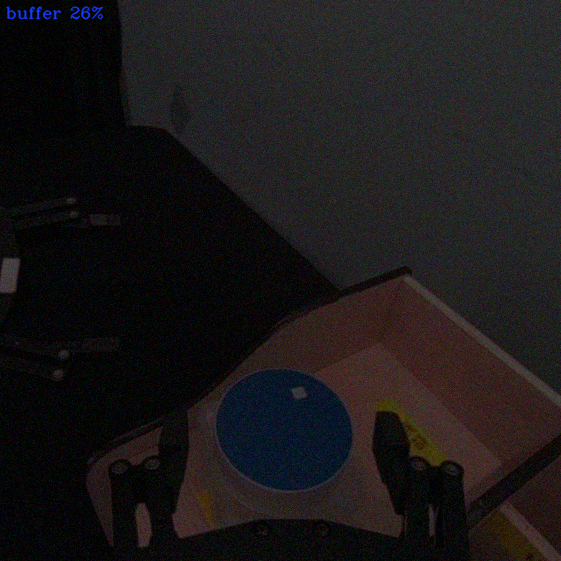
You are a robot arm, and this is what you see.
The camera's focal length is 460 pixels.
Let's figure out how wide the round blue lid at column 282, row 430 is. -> 4.6 centimetres
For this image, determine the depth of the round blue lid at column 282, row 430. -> 15.5 centimetres
